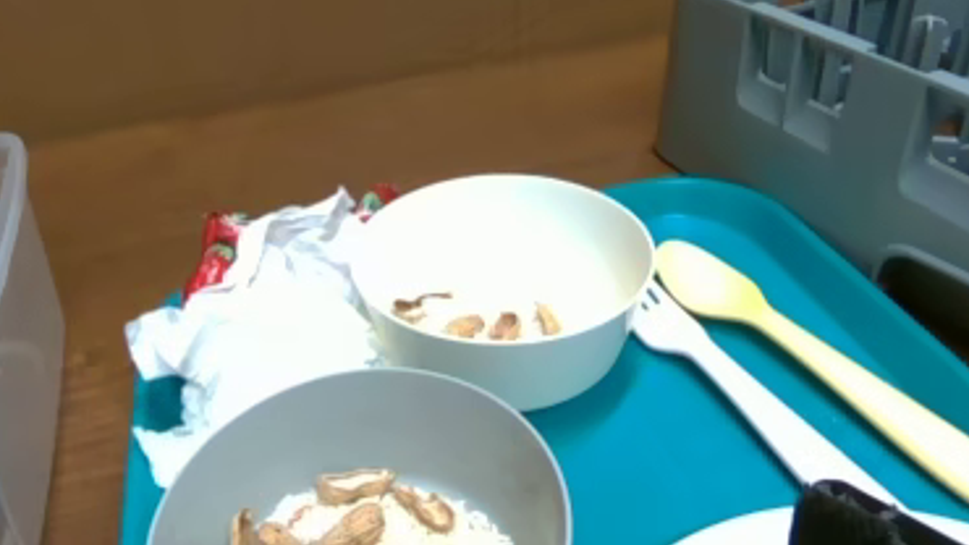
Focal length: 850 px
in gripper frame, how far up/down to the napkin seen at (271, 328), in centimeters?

Down 10.9 centimeters

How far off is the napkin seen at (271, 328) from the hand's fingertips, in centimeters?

Around 23.0 centimeters

